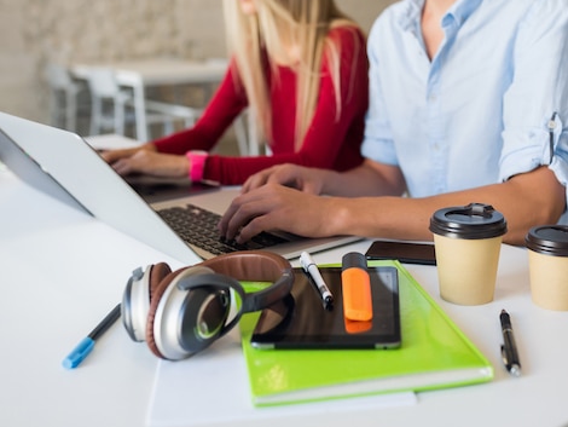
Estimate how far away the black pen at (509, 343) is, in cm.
59.7
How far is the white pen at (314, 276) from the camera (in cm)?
71.5
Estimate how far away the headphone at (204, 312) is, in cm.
59.1
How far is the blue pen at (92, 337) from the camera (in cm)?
64.3
